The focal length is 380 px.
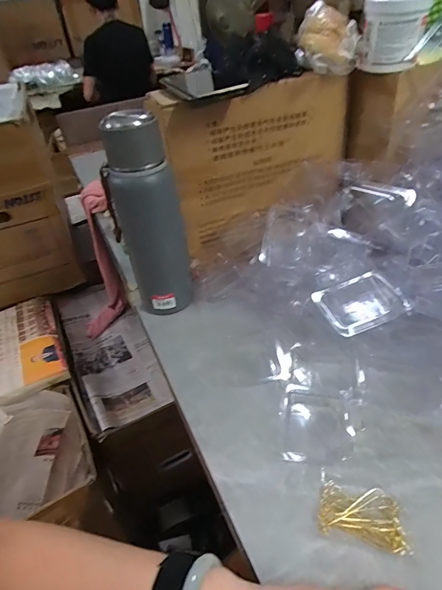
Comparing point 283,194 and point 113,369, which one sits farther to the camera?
point 113,369

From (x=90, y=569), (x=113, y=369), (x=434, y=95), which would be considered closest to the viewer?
(x=90, y=569)

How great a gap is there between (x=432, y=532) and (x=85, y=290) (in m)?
1.12

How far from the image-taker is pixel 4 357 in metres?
0.96

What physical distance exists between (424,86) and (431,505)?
20.49 inches

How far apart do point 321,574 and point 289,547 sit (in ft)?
0.10

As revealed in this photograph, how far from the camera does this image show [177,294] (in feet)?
1.92

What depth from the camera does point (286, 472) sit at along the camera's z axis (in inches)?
14.80

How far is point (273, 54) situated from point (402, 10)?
161mm

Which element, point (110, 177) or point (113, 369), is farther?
point (113, 369)

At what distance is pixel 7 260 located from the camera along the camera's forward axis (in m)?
1.07

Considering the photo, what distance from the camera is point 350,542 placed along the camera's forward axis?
32.3 cm

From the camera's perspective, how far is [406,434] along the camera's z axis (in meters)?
0.40

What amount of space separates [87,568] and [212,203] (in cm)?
47.2

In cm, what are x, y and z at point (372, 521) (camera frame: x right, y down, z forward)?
(13.2, 19.7, 33.2)

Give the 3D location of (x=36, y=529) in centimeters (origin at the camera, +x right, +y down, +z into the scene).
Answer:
(-14.8, 18.7, 30.6)

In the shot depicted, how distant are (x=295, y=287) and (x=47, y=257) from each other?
2.724 feet

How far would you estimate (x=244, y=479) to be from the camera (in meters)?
0.38

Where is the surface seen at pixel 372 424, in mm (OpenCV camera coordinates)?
(163, 140, 411)

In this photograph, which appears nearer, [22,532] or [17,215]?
[22,532]

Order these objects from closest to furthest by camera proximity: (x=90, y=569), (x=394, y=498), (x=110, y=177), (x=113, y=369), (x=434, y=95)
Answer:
1. (x=90, y=569)
2. (x=394, y=498)
3. (x=110, y=177)
4. (x=434, y=95)
5. (x=113, y=369)

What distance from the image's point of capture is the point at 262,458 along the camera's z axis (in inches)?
15.49

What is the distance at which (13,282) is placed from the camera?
3.656 ft
